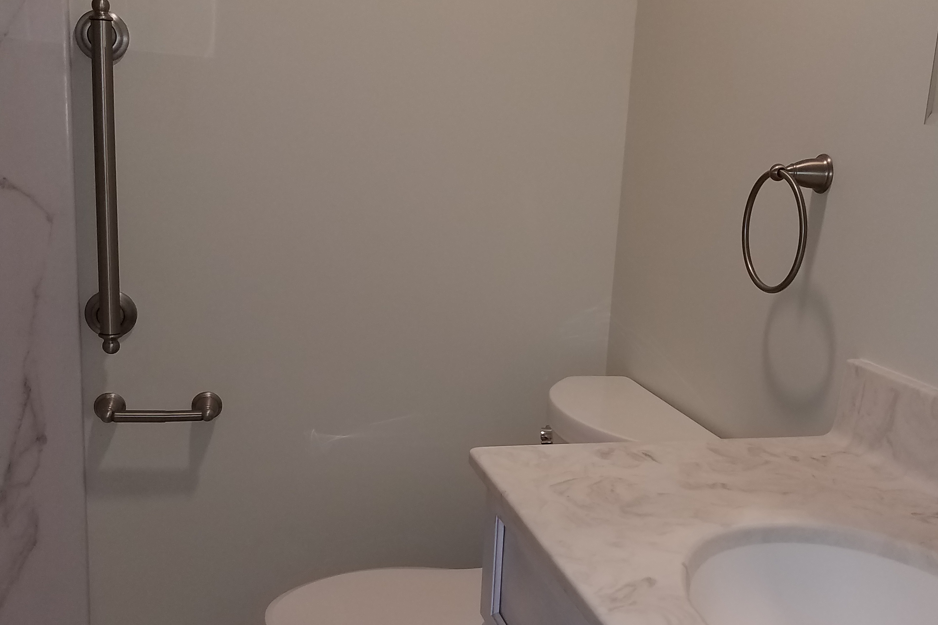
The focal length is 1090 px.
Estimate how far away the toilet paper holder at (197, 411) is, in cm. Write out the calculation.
Opposite edges: (93, 408), (222, 407)
Real size ≈ 22.4 cm
Apparent size = √((222 − 93)² + (408 − 407)²) = 129 px
Depth = focal length × real size / apparent size = 1090 × 22.4 / 129 = 189.3 cm
